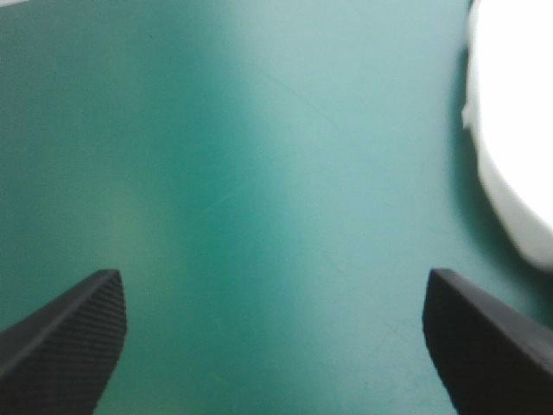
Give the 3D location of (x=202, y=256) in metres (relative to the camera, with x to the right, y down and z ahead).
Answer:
(-0.058, 0.057, 0.350)

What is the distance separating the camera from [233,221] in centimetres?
36.2

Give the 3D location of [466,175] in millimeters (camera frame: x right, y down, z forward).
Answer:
(162, -9, 360)

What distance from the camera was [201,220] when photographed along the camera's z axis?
0.37 m

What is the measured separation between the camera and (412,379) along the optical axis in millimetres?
287

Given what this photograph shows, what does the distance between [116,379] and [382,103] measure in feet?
1.06

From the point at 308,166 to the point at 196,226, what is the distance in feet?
0.37

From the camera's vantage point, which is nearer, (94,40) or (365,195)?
(365,195)

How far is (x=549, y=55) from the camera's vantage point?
40.5 centimetres

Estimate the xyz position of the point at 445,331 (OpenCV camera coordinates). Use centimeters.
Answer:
(4.3, 3.6, 10.7)

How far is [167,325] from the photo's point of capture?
32.4 centimetres

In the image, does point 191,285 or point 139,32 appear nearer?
point 191,285

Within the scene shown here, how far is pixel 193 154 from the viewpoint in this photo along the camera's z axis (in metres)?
0.41

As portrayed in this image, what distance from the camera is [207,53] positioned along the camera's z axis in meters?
0.47

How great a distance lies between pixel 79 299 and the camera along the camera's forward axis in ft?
0.32

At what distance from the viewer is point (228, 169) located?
1.284 feet

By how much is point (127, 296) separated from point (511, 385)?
30.9cm

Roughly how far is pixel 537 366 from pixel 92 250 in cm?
35.3

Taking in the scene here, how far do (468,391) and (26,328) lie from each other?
0.311 ft

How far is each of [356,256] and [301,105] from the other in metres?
0.16
